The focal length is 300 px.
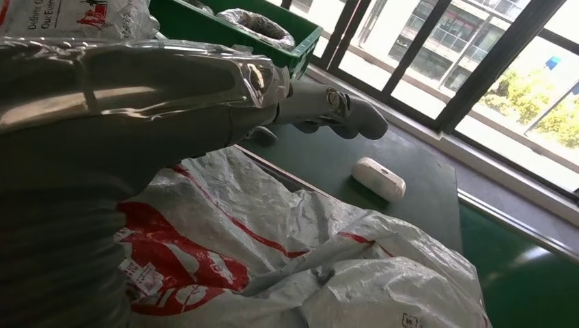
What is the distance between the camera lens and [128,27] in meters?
0.27

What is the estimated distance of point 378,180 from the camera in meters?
0.44
